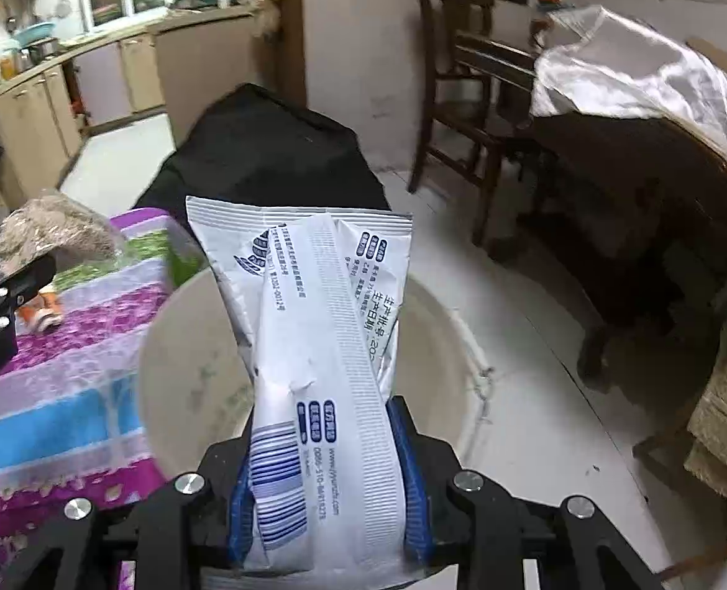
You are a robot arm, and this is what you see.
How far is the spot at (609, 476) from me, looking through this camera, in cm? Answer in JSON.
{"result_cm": 70.2}
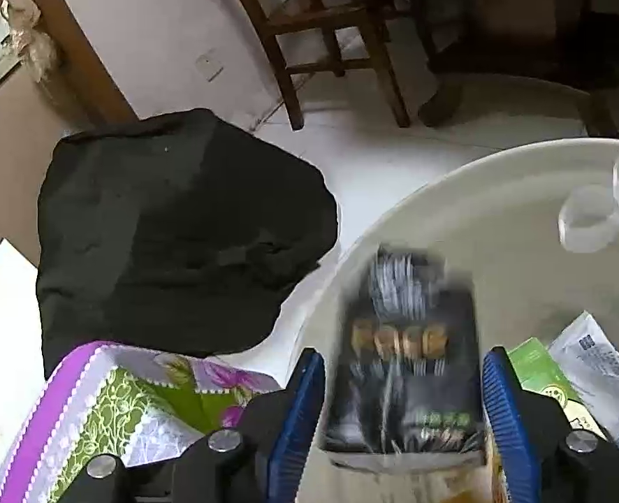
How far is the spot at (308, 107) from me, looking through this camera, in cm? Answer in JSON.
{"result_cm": 147.2}
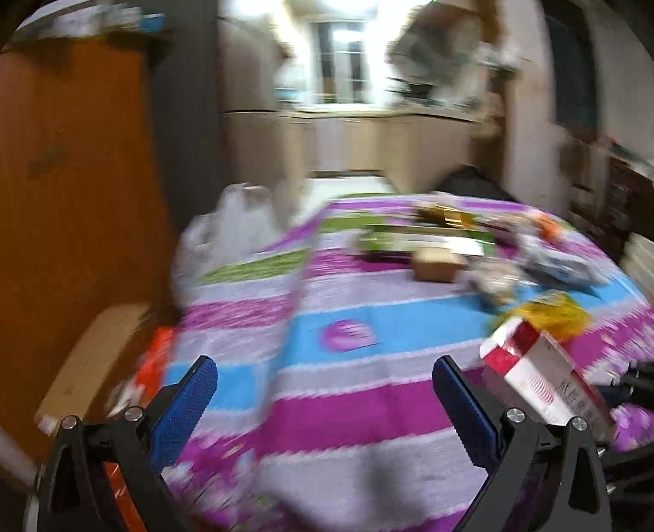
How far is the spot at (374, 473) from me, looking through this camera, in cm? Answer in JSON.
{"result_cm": 12.2}
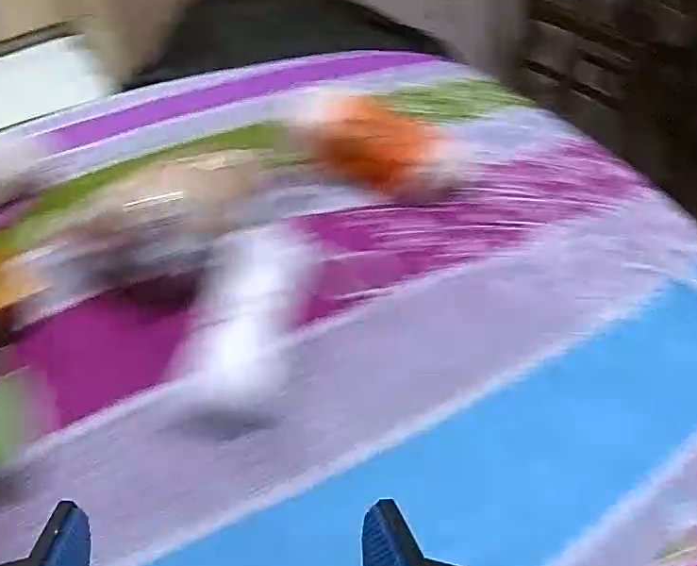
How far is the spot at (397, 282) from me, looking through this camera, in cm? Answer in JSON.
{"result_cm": 23.5}
